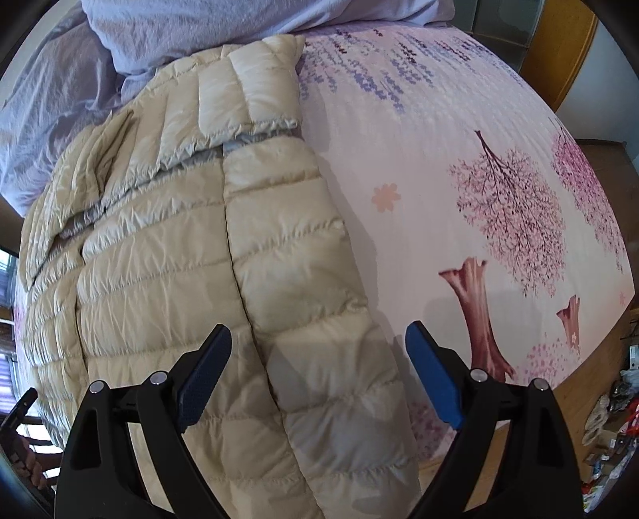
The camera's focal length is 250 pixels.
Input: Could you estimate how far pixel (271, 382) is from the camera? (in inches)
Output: roughly 5 in
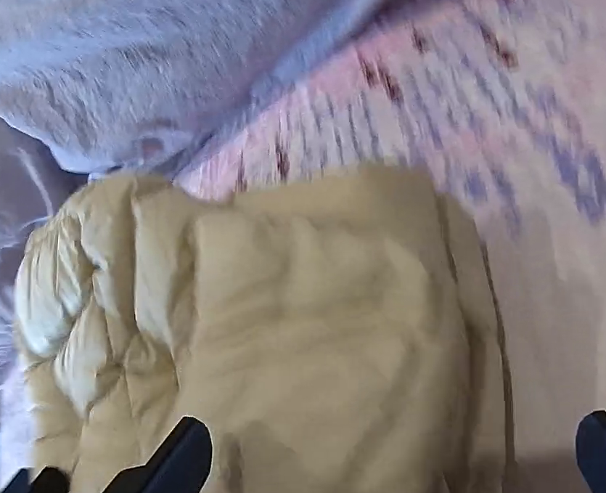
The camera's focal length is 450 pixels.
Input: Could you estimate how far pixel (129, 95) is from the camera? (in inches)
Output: roughly 12 in
